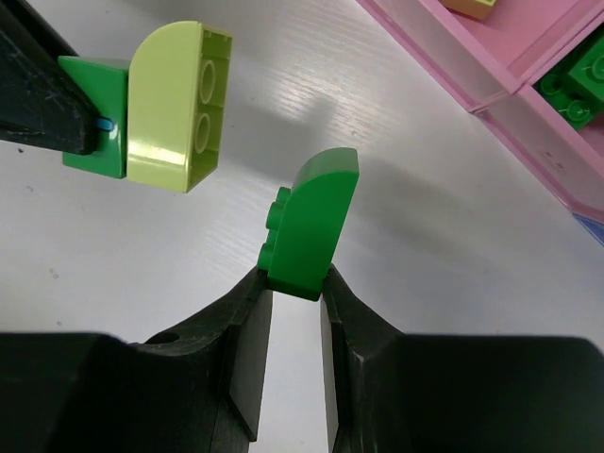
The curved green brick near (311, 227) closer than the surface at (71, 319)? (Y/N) Y
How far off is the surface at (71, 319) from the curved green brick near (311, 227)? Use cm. roughly 25.4 centimetres
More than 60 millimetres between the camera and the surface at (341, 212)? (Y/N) Y
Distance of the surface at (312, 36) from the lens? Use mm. roughly 203 millimetres
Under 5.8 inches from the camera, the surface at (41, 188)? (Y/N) N
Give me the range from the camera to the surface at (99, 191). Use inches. roughly 9.8 inches
